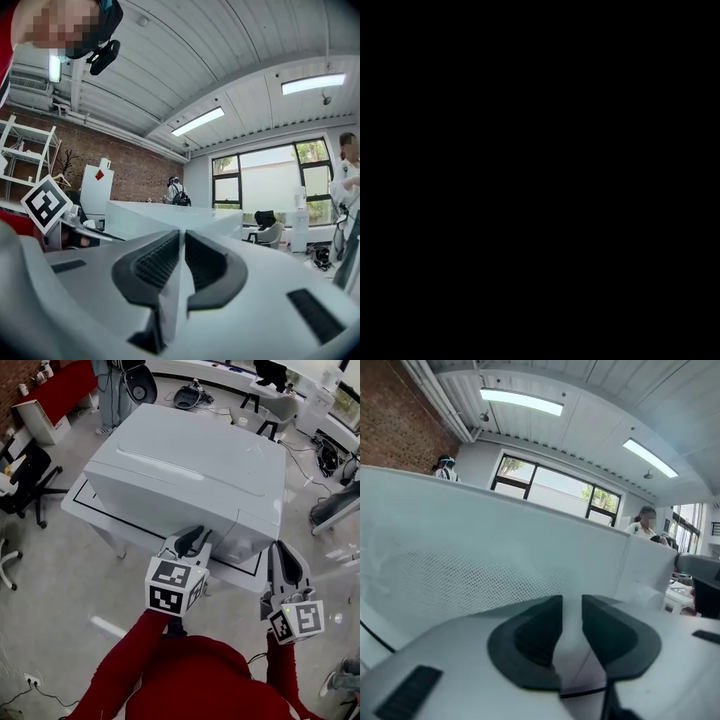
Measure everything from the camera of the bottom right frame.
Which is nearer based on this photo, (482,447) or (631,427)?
(631,427)

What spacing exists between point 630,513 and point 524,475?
124.88 inches

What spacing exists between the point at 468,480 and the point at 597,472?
10.388 feet

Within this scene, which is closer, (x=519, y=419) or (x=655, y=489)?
(x=519, y=419)

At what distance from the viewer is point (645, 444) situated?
136.9 cm

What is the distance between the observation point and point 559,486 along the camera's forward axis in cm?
315.5

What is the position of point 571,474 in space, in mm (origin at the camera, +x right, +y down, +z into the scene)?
(781, -1760, 3106)

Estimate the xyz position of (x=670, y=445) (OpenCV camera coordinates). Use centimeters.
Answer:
(177.9, -138.8, 94.5)

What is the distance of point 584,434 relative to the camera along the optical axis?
73.61 inches

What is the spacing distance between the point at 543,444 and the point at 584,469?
1.170m

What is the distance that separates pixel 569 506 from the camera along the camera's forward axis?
127.31 inches

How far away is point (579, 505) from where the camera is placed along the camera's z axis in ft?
10.589

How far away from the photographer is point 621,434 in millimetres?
1455

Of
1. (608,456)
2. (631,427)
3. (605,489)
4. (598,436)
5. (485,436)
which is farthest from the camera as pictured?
(605,489)

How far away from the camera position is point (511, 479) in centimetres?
306.7

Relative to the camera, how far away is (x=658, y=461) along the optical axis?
48.67 inches

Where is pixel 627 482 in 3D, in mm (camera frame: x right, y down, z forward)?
(2390, -1656, 2839)

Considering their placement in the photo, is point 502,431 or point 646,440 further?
point 502,431

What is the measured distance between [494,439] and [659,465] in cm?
350.9

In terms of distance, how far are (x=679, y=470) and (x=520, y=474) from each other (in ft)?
12.047

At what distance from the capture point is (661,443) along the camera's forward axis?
45.37 inches

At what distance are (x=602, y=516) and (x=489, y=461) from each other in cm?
327.6

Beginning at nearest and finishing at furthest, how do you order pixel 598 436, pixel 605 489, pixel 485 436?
pixel 598 436
pixel 485 436
pixel 605 489
